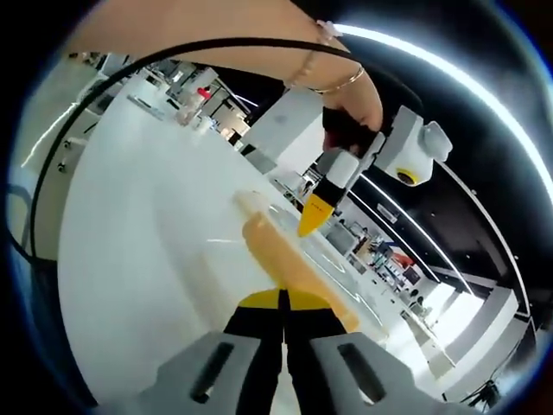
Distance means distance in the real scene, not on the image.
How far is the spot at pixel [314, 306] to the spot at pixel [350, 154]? Approximately 13 centimeters
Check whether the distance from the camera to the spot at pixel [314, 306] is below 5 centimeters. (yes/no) No
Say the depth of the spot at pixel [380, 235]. Approximately 474 centimeters
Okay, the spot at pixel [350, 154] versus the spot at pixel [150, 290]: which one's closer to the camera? The spot at pixel [150, 290]
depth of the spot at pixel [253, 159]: Approximately 193 centimeters
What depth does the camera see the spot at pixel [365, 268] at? Approximately 224 centimeters
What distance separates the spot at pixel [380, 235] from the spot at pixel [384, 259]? Approximately 72 centimeters
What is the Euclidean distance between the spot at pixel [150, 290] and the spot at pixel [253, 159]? Approximately 196 centimeters
